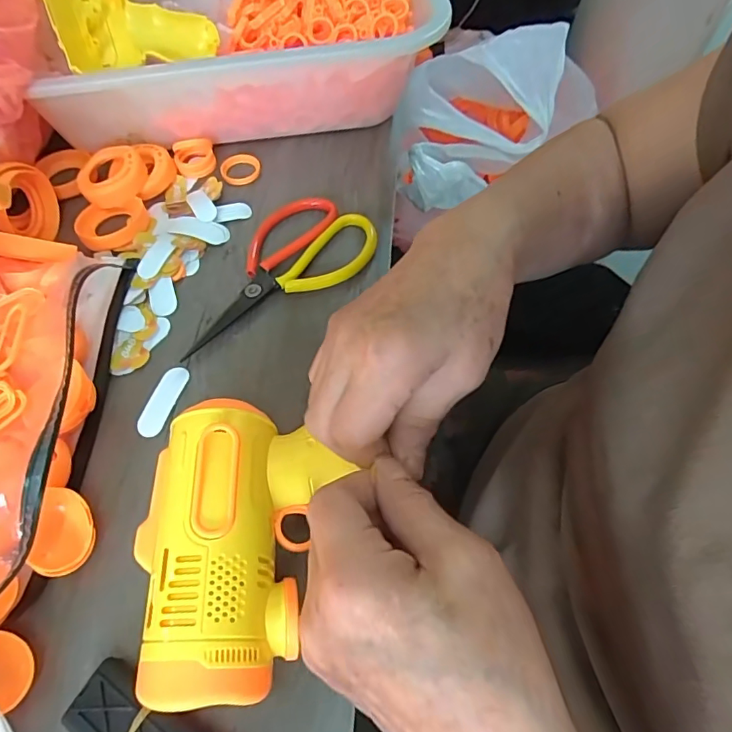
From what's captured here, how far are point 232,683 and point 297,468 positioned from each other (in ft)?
0.33

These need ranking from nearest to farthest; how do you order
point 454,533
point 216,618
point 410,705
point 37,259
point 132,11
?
point 410,705, point 454,533, point 216,618, point 37,259, point 132,11

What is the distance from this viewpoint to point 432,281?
205 mm

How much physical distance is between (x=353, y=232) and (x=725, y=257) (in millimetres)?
248

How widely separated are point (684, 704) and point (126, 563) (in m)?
0.25

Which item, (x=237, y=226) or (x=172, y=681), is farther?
(x=237, y=226)

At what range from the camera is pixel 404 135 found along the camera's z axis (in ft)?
1.83

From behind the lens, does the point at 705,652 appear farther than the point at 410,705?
Yes

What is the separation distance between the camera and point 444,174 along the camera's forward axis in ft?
1.60

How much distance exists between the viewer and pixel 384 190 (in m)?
0.41

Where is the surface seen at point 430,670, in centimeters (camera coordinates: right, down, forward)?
(1.7, 8.7, 14.3)

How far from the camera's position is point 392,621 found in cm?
14.4

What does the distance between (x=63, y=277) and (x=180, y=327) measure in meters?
0.09

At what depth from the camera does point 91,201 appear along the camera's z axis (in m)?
0.39

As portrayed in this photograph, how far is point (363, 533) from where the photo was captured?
164mm

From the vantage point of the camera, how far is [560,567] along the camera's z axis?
0.884 ft

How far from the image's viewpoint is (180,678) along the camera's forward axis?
187 mm

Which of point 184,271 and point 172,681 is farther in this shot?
point 184,271

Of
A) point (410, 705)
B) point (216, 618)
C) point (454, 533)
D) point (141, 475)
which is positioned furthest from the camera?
point (141, 475)

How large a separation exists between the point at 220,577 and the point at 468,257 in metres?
0.17

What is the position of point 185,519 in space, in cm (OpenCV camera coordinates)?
(-8.4, 7.1, 22.0)

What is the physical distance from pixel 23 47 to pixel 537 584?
499 millimetres

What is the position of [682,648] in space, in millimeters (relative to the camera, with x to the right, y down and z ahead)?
(102, 93, 174)
